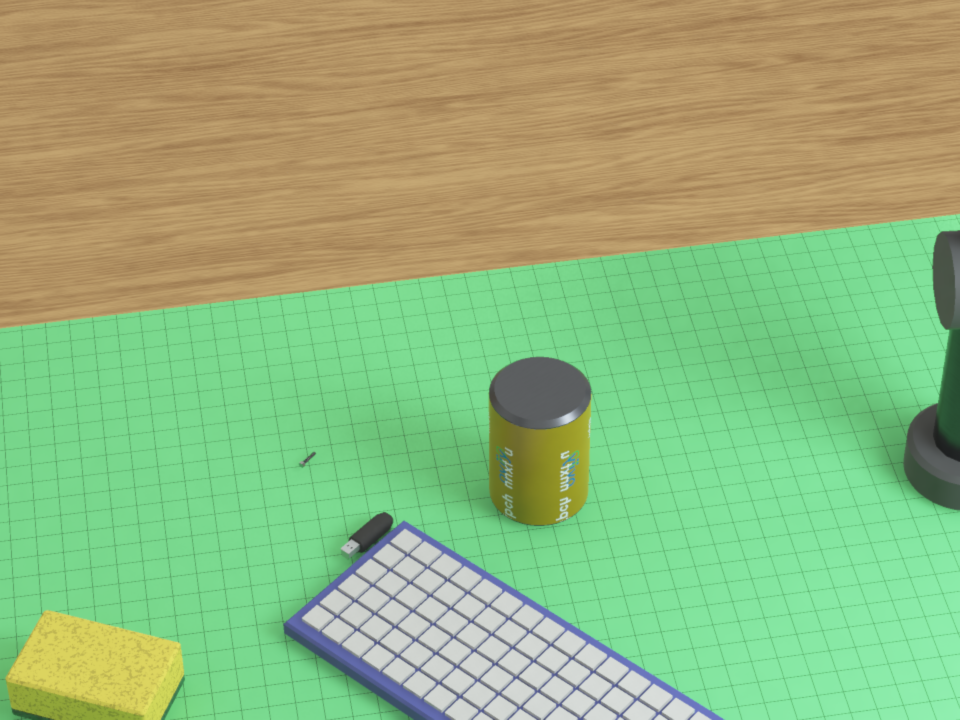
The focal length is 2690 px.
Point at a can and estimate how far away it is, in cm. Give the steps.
Position in the image: (539, 440)
Edge pixels: (540, 357), (540, 525)
Span in the image = 525 − 357 = 168 px
Physical span ≈ 12.6 cm
Depth = focal length × physical span / span in the image = 2690 × 12.6 / 168 = 201.8 cm
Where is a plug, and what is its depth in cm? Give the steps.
Position in the image: (367, 534)
Edge pixels: (343, 555), (390, 516)
Span in the image = √((390 − 343)² + (555 − 516)²) = 61 px
Physical span ≈ 4.7 cm
Depth = focal length × physical span / span in the image = 2690 × 4.7 / 61 = 207.3 cm
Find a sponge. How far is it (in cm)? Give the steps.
Position in the image: (93, 672)
Edge pixels: (17, 659), (174, 698)
Span in the image = √((174 − 17)² + (698 − 659)²) = 162 px
Physical span ≈ 11.1 cm
Depth = focal length × physical span / span in the image = 2690 × 11.1 / 162 = 184.3 cm
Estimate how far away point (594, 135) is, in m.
3.810
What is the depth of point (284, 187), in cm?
373.2
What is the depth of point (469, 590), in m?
1.924
